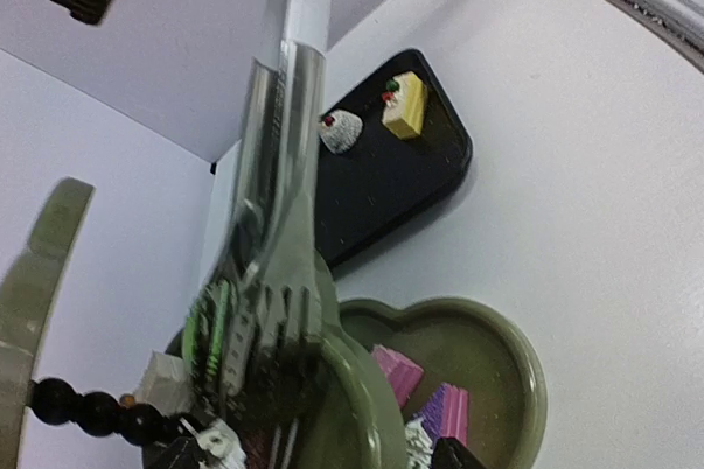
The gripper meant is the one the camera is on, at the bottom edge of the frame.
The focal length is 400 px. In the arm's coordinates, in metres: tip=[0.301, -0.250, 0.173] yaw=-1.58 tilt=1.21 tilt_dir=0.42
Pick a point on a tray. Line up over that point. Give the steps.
Tray: at (375, 186)
Where the gripper would land: (538, 452)
Error right in the image: about -0.111 m
Error up in the image: about 0.279 m
Image right, in the arm's axes = (cos(yaw), sin(yaw)) = (cos(-1.58), sin(-1.58)) = (-0.009, -1.000)
Image up, in the arm's axes = (-sin(yaw), cos(yaw)) = (1.000, -0.009)
Move = error right * image right + error up * image up = -0.111 * (-0.009, -1.000) + 0.279 * (1.000, -0.009) = (0.280, 0.108) m
New position = tip + move = (0.301, -0.250) + (0.280, 0.108) = (0.581, -0.142) m
Distance to move = sqrt(0.280^2 + 0.108^2) = 0.300 m
Already lined up (within 0.02 m)? 0.300 >= 0.02, so no
